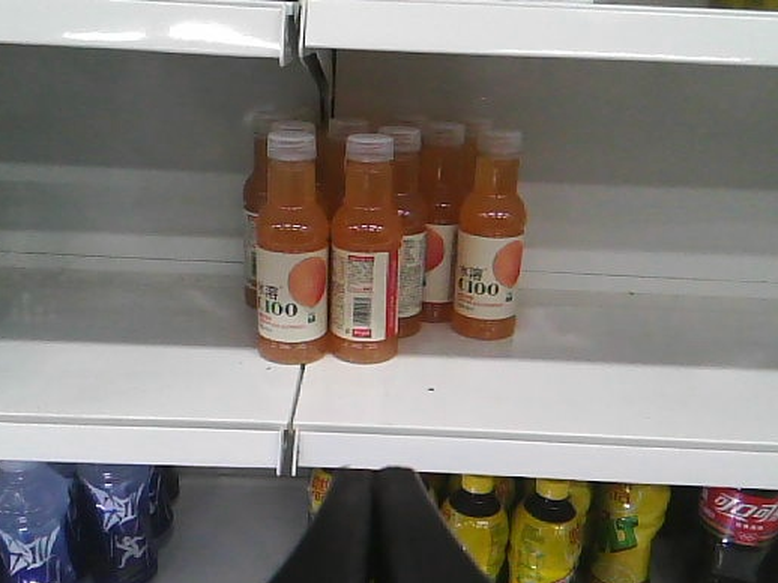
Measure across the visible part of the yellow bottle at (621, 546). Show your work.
Physical span ≈ 5.8 cm
Endpoints: (592, 543), (650, 549)
Apparent span = √((650 - 592)² + (549 - 543)²) = 58 px
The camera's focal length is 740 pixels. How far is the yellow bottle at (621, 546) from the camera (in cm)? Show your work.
Depth = focal length · physical span / apparent span = 740 · 5.8 / 58 = 74.0 cm
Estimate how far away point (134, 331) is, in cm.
71.7
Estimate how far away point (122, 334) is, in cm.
71.2
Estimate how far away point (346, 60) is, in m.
0.788
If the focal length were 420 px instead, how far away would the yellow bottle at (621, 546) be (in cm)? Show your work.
Depth = focal length · physical span / apparent span = 420 · 5.8 / 58 = 42.0 cm
